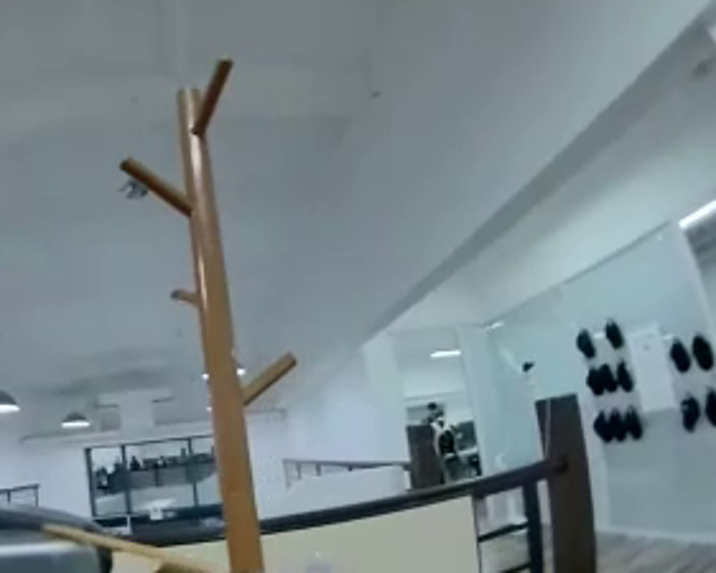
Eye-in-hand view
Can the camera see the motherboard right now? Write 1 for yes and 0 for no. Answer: 0
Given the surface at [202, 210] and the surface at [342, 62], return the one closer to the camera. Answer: the surface at [202, 210]
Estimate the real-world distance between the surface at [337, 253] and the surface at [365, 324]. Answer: 0.81 m
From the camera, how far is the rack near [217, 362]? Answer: 0.34 m
